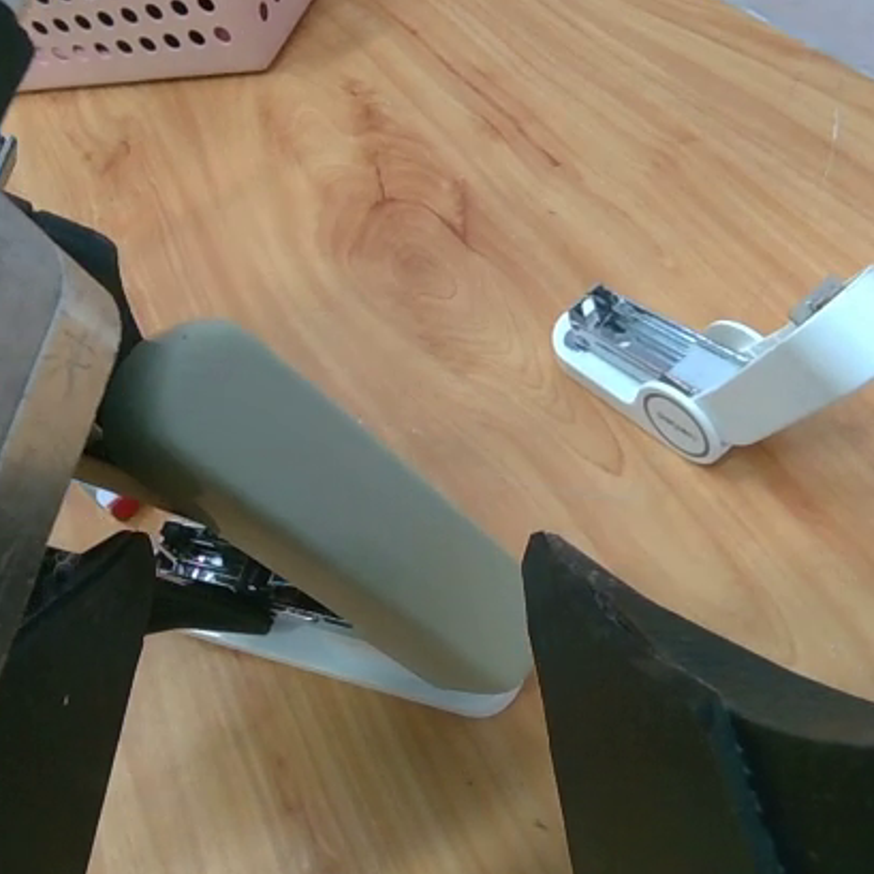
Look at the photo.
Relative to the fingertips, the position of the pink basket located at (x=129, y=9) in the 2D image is higher.
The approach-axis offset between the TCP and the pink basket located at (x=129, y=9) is 0.322 m.
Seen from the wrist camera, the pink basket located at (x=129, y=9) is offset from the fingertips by 0.107 m to the left.
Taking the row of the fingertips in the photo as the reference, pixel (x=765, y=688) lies below it.
